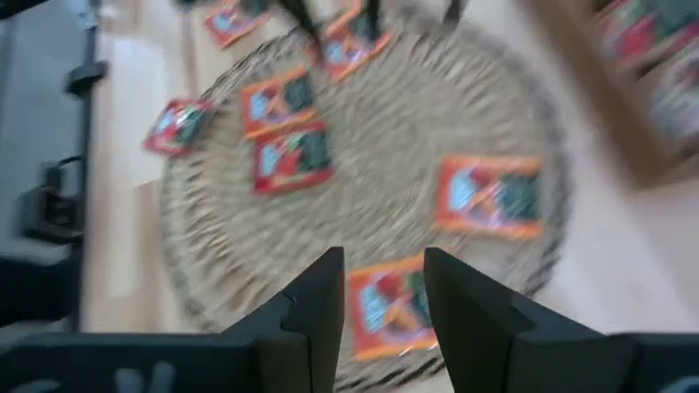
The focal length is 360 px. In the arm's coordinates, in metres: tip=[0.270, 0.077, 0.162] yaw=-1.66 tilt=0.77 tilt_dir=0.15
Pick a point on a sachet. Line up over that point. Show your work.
Sachet: at (388, 311)
Where the gripper would land: (416, 306)
Offset right in the image ≈ -0.020 m
Offset up in the image ≈ -0.003 m
Image right, in the arm's axes = (cos(yaw), sin(yaw)) = (cos(-1.66), sin(-1.66)) = (-0.089, -0.996)
Image up, in the arm's axes = (-sin(yaw), cos(yaw)) = (0.996, -0.089)
Move = offset right × image right + offset up × image up = -0.020 × (-0.089, -0.996) + (-0.003) × (0.996, -0.089) = (-0.001, 0.020) m
New position = tip + move = (0.270, 0.077) + (-0.001, 0.020) = (0.269, 0.097) m
Length of the move = √((-0.001)² + 0.020²) = 0.02002 m
Lined up to begin with (within 0.02 m)? 0.02002 ≥ 0.02, so no
